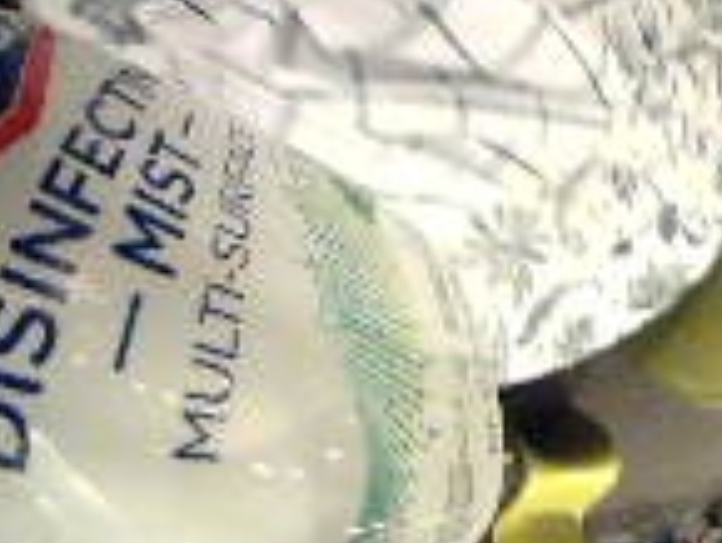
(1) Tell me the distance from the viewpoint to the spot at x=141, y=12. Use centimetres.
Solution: about 24.4 centimetres
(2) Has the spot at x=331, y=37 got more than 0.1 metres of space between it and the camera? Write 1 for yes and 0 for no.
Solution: 1
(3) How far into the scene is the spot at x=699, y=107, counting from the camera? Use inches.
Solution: about 11.8 inches
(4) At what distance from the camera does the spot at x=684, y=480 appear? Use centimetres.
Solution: about 228.1 centimetres
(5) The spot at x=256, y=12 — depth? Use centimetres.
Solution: about 21.4 centimetres
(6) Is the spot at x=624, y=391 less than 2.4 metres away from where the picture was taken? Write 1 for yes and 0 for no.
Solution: 1
